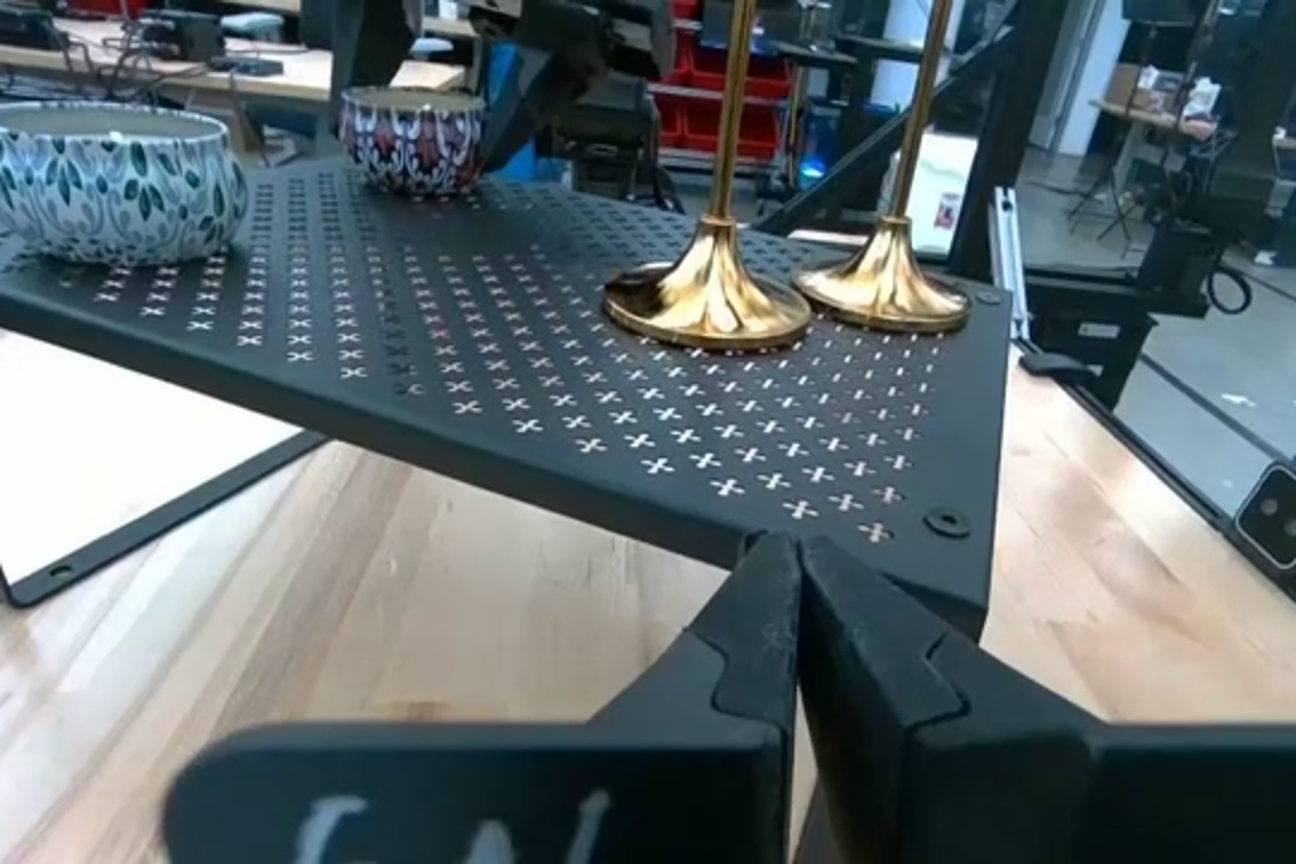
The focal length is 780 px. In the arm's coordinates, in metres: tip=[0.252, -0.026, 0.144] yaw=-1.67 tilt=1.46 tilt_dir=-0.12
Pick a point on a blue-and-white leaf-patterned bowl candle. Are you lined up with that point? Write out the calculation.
Blue-and-white leaf-patterned bowl candle: at (111, 176)
Going straight down, the gripper lands: below the image
Offset right in the image ≈ -0.181 m
Offset up in the image ≈ 0.128 m
Image right, in the arm's axes = (cos(yaw), sin(yaw)) = (cos(-1.67), sin(-1.67)) = (-0.099, -0.995)
Image up, in the arm's axes = (-sin(yaw), cos(yaw)) = (0.995, -0.099)
Move = offset right * image right + offset up * image up = -0.181 * (-0.099, -0.995) + 0.128 * (0.995, -0.099) = (0.145, 0.167) m
New position = tip + move = (0.252, -0.026) + (0.145, 0.167) = (0.397, 0.141) m
Length of the move = sqrt(0.145^2 + 0.167^2) = 0.221 m
Lined up (within 0.02 m)? 0.221 >= 0.02, so no
